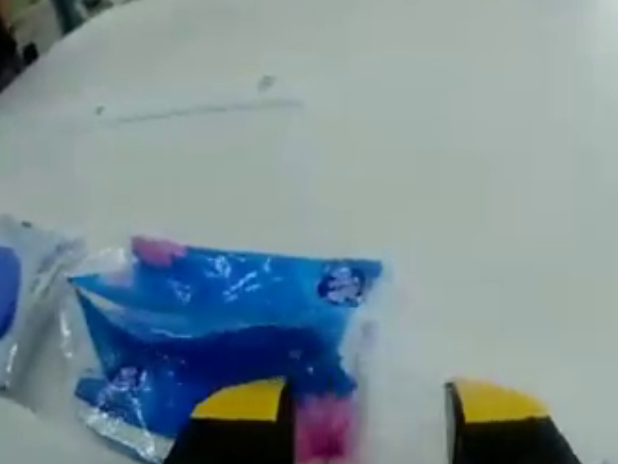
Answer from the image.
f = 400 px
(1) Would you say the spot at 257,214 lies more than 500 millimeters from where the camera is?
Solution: No
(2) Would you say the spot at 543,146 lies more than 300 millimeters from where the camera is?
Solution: No
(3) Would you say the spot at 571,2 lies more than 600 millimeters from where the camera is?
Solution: No
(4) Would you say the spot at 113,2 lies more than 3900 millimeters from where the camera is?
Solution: No
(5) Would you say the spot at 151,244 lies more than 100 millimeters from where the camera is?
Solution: Yes
